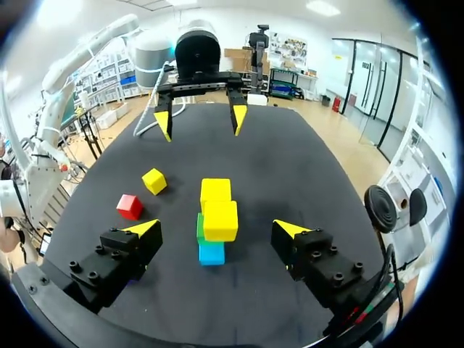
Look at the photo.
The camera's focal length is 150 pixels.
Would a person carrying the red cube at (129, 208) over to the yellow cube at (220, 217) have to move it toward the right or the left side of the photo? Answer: right
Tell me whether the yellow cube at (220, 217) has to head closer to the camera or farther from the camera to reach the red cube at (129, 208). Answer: farther
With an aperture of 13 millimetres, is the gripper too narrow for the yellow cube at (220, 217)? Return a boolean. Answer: true
